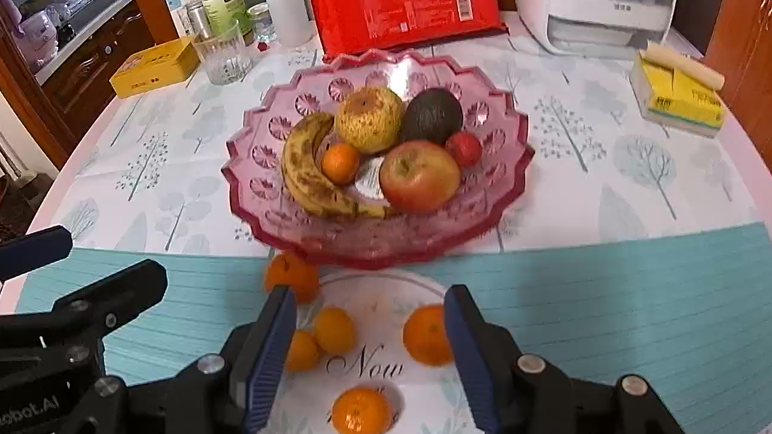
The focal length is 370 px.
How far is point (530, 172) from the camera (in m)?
0.35
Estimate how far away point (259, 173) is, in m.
0.34
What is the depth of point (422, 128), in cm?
33.3
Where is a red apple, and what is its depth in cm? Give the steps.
Pixel: (419, 175)
Edges: (389, 202), (446, 151)
Size in the image = √((446 - 389)² + (202 - 151)²) = 76 px
True size ≈ 6.3 cm
Distance = focal length × true size / size in the image = 370 × 6.3 / 76 = 30.7 cm
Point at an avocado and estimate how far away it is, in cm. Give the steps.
Pixel: (433, 115)
Edges: (404, 113), (462, 118)
Size in the image = √((462 - 404)² + (118 - 113)²) = 58 px
True size ≈ 5.5 cm
Distance = focal length × true size / size in the image = 370 × 5.5 / 58 = 35.1 cm
